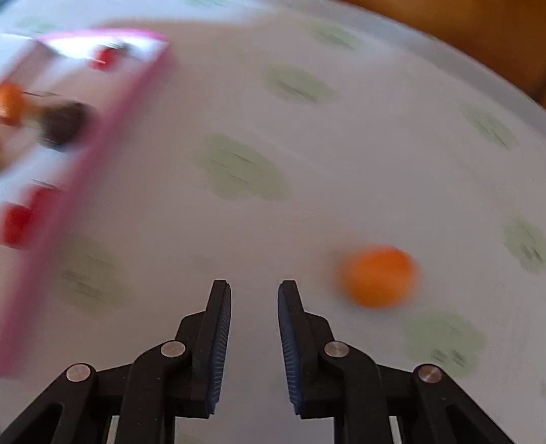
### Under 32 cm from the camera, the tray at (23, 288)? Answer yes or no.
Yes.

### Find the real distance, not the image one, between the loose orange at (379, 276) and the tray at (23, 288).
20.5 cm.

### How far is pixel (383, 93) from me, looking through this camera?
24.4 cm.

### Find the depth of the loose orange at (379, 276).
15.6 cm.

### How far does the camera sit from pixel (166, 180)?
20.1 cm.

